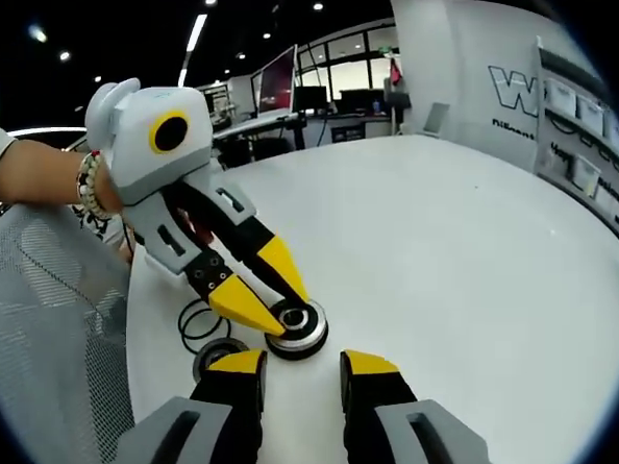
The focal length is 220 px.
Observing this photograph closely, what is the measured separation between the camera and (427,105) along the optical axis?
1801mm

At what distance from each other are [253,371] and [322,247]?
16.1cm

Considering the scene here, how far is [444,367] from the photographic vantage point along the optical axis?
10.6 centimetres

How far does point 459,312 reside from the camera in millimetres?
141

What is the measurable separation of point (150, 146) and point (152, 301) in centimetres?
15.7

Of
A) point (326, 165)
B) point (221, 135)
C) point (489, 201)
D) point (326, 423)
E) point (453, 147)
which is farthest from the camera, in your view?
point (453, 147)

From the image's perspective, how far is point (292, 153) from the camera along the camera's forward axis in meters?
0.633

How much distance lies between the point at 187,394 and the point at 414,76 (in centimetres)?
274.2

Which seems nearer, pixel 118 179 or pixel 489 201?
pixel 118 179

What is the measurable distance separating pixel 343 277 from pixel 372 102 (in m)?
2.751

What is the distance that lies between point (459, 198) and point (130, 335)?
48.2 centimetres

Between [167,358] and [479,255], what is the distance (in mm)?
317

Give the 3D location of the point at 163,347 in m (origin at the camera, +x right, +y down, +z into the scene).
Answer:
(-0.118, 0.092, 0.131)

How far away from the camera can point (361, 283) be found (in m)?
0.182

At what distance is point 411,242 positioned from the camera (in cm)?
22.4

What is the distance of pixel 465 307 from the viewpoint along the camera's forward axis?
0.471 feet

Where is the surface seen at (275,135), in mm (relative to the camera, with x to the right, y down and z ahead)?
(-389, -1140, 2394)

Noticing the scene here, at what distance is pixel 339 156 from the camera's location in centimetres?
55.4

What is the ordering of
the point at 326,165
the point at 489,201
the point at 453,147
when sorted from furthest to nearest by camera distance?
the point at 453,147 > the point at 326,165 > the point at 489,201

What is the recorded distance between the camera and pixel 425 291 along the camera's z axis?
0.542 ft

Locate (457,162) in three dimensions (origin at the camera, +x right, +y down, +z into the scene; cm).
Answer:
(44.3, -21.4, 52.8)

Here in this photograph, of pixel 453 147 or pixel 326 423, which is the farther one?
pixel 453 147
